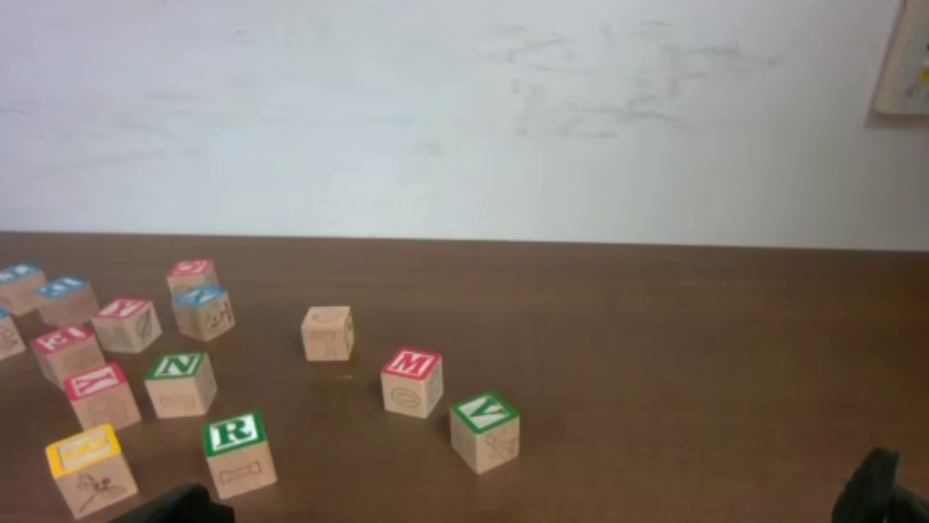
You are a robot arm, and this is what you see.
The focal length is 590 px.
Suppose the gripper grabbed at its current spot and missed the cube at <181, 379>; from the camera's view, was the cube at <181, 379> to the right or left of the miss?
left
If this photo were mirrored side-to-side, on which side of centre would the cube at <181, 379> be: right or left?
right
